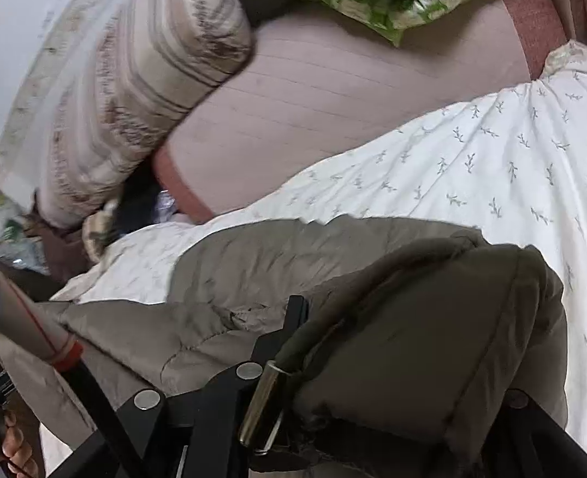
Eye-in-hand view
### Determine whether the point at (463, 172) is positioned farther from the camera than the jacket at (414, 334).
yes

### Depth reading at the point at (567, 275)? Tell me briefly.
Close to 8.6 in.

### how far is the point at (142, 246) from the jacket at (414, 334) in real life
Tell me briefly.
Around 29.3 in, point to point.

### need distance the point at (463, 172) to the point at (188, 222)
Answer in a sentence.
The distance is about 22.3 in.

